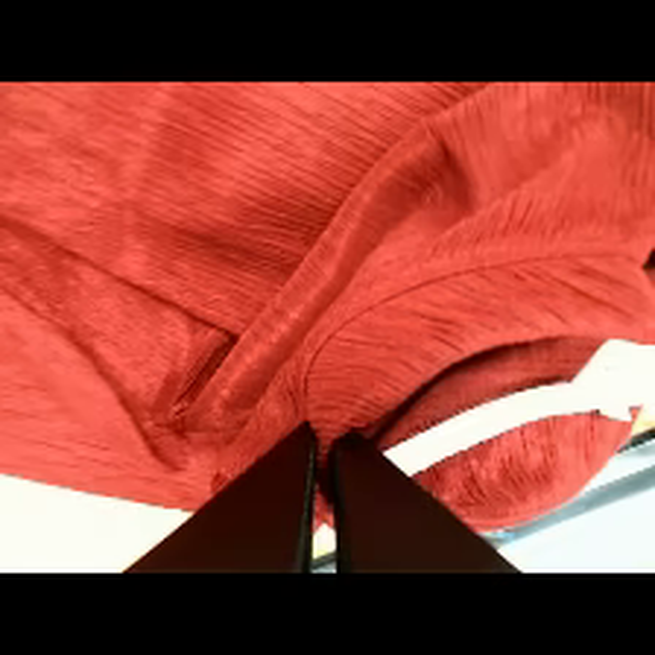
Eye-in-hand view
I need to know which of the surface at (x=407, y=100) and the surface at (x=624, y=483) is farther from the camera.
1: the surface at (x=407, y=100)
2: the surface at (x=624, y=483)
2
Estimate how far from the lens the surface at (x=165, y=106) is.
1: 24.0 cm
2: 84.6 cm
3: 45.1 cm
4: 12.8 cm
1
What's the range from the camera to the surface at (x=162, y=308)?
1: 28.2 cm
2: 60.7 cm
1
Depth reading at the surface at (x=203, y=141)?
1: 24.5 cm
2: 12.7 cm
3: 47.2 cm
1
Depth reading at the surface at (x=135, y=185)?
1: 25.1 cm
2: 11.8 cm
1
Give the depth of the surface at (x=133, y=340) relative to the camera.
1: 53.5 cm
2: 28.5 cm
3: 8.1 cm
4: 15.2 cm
2
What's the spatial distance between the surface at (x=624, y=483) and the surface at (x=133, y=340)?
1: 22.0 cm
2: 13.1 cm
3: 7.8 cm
1
